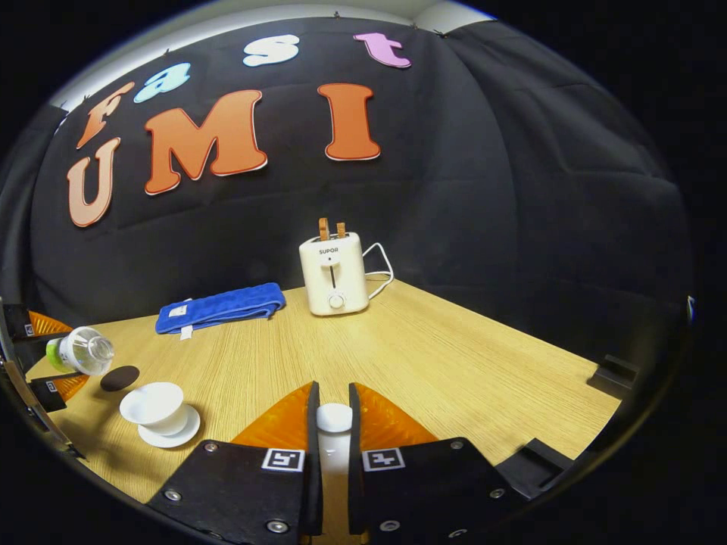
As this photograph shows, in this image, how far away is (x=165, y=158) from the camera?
0.465 metres

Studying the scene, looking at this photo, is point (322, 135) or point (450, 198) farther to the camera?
point (450, 198)

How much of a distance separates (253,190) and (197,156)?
8.86 inches

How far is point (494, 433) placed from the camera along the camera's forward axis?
0.496 feet

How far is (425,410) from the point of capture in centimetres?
20.6

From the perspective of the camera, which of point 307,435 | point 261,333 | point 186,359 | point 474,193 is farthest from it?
point 474,193

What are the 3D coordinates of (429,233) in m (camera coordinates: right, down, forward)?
(0.216, -0.144, 0.767)

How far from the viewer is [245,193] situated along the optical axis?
594 mm

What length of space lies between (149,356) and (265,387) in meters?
0.323

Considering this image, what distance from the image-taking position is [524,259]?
69.4 centimetres

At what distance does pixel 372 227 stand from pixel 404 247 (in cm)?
13.5

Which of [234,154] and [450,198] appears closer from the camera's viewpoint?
[234,154]

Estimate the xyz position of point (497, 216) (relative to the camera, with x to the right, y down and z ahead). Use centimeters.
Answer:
(44.7, -21.0, 69.9)

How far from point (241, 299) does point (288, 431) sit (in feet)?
1.985

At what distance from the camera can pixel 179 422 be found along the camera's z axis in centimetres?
13.7

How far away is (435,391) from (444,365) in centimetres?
5.4

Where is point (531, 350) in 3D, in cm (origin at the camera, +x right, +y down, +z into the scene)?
(24.2, 11.8, 26.7)

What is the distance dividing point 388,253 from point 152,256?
0.762m

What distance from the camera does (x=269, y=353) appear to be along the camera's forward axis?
367 mm

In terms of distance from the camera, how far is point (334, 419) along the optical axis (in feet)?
0.309

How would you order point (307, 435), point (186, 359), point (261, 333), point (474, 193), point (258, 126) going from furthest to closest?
1. point (474, 193)
2. point (258, 126)
3. point (261, 333)
4. point (186, 359)
5. point (307, 435)

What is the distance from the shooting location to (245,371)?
0.310 m

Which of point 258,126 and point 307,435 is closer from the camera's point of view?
point 307,435
